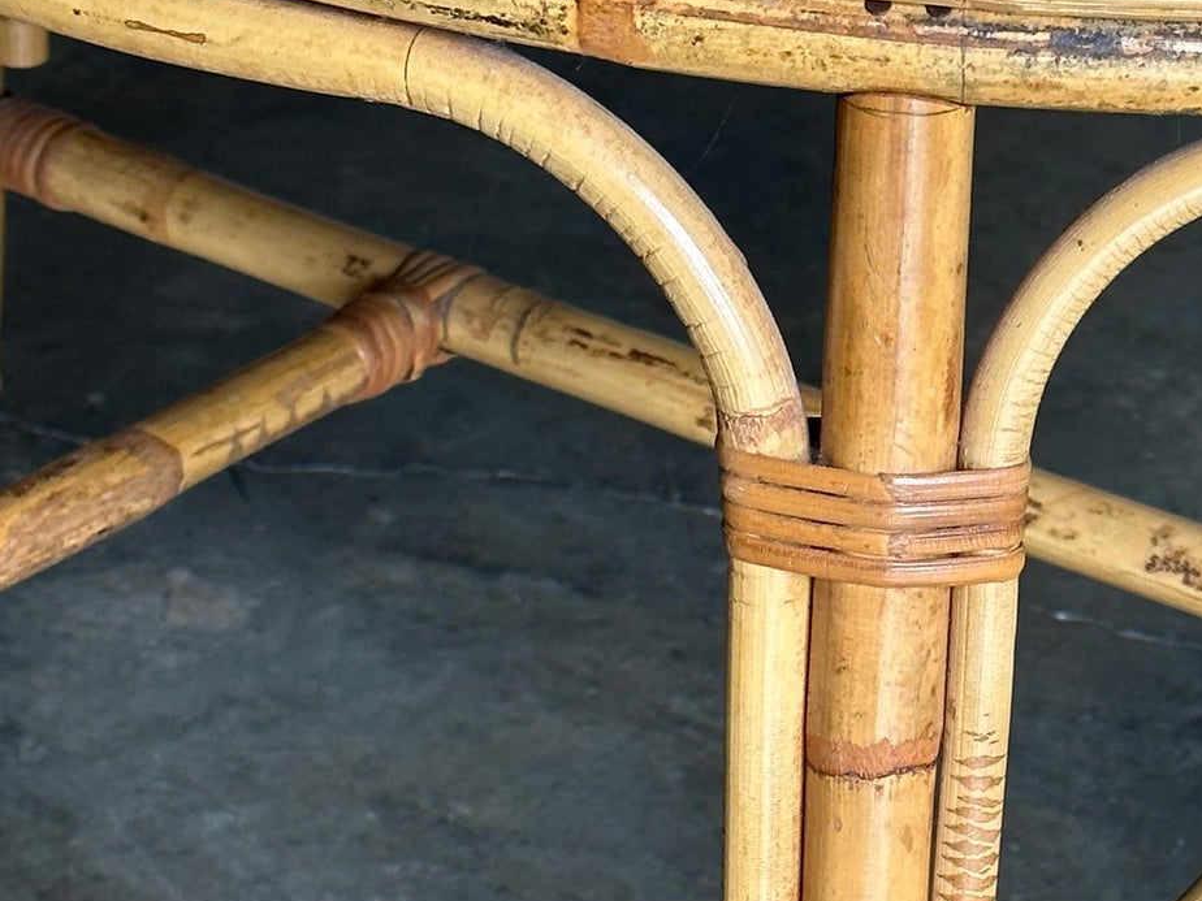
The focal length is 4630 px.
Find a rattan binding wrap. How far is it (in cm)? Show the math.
Location: (876, 522)
Opposite edges: (725, 509), (1024, 532)
Size in pixels = sqrt((1024 - 725)**2 + (532 - 509)**2) = 300 px
True size ~ 9.0 cm
Distance from the camera = focal length * true size / size in pixels = 4630 * 9.0 / 300 = 138.9 cm
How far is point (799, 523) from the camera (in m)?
1.40
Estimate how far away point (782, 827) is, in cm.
144.5
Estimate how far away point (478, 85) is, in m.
1.34
